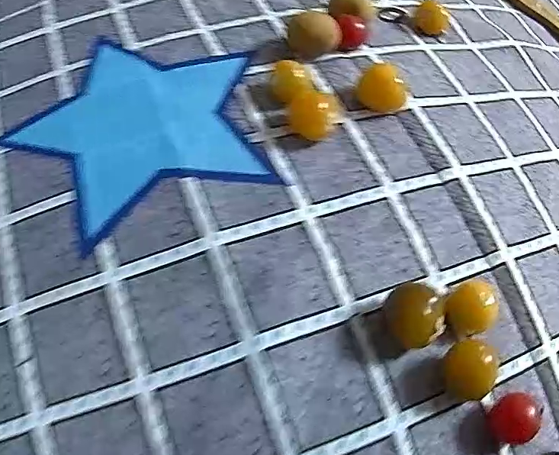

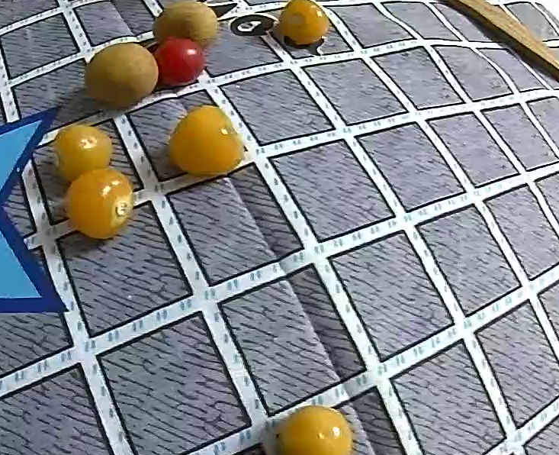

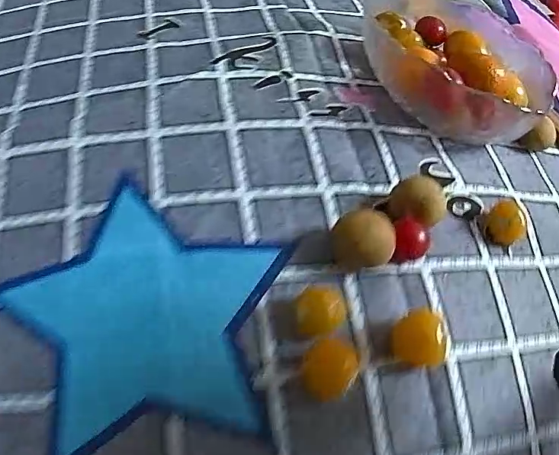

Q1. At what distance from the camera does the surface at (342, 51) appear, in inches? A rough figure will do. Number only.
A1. 12

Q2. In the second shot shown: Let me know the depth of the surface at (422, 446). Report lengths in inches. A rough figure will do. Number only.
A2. 5

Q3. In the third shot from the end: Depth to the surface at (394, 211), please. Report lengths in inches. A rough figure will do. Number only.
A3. 8

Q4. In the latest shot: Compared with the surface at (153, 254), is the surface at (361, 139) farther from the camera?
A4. yes

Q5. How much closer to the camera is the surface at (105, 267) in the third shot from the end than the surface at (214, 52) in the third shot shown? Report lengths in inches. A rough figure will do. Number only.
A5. 4

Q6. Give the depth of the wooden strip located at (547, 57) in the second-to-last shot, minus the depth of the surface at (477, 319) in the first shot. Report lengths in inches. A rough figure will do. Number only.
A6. 4

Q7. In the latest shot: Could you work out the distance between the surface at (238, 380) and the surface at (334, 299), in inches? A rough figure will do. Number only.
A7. 2

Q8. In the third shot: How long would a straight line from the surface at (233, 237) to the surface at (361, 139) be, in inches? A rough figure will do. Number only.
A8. 4

